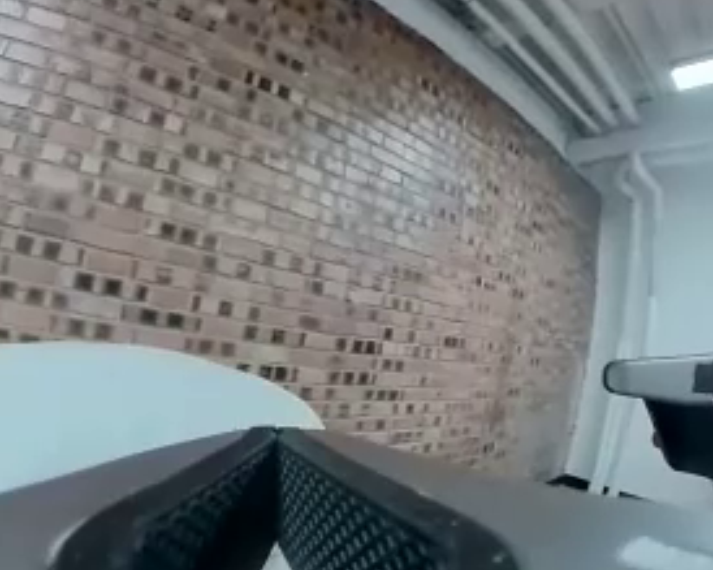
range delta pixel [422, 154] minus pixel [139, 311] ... 0.7 m
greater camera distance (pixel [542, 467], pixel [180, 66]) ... Pixel [542, 467]
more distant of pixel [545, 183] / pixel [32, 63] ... Pixel [545, 183]
